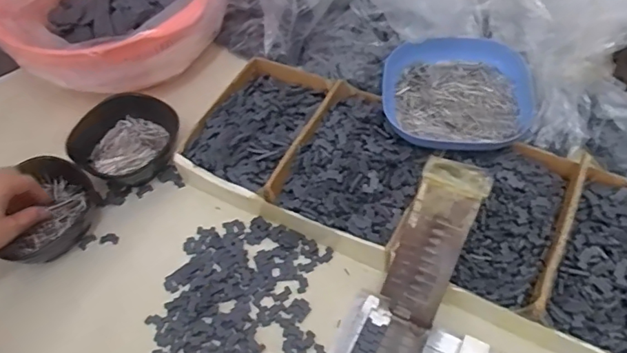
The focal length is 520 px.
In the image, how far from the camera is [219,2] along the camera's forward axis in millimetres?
580

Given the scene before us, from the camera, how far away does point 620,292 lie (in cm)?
42.2

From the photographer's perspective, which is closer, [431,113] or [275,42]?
[431,113]

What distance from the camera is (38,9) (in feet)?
2.074

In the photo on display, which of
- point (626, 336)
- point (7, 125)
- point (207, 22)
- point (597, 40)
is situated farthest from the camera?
point (7, 125)

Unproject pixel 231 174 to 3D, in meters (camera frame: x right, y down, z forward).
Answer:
(-0.082, -0.002, 0.517)

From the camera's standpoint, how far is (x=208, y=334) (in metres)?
0.452

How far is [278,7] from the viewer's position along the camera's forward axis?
2.045 ft

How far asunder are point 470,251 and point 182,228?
27.8 centimetres

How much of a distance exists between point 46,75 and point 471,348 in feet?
1.644

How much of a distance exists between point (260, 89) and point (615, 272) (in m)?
0.389

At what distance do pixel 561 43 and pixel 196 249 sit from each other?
0.427 meters

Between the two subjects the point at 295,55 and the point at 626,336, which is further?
the point at 295,55

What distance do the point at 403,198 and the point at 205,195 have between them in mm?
210

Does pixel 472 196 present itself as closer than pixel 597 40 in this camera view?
Yes

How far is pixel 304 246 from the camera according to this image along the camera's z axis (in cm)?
49.8

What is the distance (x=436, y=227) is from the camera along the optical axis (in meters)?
0.429

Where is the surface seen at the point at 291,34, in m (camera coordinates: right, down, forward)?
(-0.027, -0.170, 0.617)

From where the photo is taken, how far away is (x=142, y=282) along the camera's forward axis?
0.487 metres

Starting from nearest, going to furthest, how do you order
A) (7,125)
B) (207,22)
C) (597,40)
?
(597,40)
(207,22)
(7,125)

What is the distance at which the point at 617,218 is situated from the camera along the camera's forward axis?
1.476 ft

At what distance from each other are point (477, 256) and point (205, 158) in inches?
10.95

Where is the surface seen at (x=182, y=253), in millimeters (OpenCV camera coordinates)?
(-128, 75, 504)
